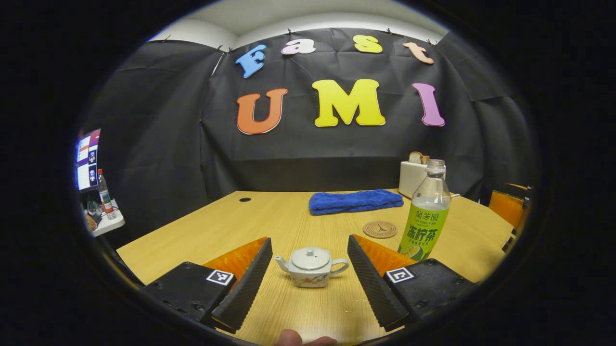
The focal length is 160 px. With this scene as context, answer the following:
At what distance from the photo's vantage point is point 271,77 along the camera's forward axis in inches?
27.32

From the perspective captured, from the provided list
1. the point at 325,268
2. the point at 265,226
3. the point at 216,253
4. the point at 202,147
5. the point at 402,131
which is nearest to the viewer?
the point at 325,268

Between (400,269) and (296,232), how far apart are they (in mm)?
321

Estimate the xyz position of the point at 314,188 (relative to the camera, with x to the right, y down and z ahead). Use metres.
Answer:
(0.030, 0.059, 0.732)

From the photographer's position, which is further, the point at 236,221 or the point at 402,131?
the point at 402,131

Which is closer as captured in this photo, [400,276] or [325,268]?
[400,276]

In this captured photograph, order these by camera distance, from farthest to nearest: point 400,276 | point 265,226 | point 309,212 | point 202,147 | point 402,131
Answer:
point 202,147 > point 402,131 > point 309,212 > point 265,226 > point 400,276

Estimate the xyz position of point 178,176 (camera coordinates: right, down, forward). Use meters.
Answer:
(-0.717, -0.005, 0.628)

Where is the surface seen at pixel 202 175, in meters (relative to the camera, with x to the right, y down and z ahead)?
(-0.638, -0.015, 0.780)

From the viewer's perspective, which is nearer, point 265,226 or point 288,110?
point 265,226

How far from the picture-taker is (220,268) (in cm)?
7.5

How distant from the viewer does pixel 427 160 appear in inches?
18.07

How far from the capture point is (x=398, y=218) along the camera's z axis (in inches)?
14.92

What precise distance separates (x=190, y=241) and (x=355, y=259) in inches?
14.87

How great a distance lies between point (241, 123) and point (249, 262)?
0.830m

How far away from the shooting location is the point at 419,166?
442 mm

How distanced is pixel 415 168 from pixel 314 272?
0.536 metres

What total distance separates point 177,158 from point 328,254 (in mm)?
899

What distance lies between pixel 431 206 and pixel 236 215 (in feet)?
1.702

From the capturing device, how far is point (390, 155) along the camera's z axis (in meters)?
0.637

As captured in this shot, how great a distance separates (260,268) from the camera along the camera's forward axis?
0.320ft

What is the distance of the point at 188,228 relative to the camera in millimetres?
324

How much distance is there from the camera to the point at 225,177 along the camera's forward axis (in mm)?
799
